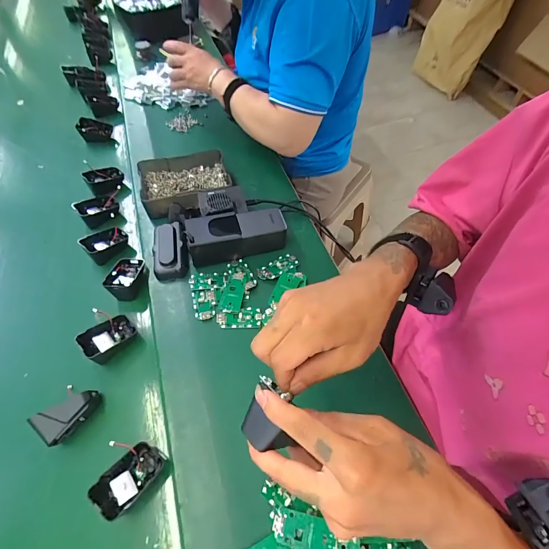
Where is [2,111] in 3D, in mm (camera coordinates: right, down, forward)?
(-740, -443, 866)

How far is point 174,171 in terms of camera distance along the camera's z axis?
0.62m

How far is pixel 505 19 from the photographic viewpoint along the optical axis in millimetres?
1814

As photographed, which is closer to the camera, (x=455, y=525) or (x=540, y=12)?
(x=455, y=525)

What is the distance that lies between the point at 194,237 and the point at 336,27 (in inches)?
15.58

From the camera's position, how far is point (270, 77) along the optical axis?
0.59 m

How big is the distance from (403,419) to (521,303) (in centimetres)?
30.1

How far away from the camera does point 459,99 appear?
6.645 feet

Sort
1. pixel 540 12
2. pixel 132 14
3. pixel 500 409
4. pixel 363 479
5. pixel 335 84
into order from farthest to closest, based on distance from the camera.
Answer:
pixel 540 12 → pixel 132 14 → pixel 335 84 → pixel 500 409 → pixel 363 479

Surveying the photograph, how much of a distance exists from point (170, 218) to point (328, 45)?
1.264ft

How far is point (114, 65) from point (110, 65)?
11 mm

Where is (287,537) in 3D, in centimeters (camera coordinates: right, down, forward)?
(1.4, 26.6, 32.1)

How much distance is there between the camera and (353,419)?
0.788ft

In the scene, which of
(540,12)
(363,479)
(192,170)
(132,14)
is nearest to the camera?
(363,479)

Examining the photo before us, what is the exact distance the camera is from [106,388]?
1.404 ft

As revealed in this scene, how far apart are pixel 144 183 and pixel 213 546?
1.839 feet

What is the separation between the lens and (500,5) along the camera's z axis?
1.79m

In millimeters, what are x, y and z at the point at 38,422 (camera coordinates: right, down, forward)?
(-272, 170, 365)

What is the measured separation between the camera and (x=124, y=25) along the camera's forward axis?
3.312ft

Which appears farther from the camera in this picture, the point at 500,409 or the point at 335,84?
the point at 335,84

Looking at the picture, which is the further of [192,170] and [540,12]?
[540,12]

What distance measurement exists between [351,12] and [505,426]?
60.2 cm

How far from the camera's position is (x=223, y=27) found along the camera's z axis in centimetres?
75.3
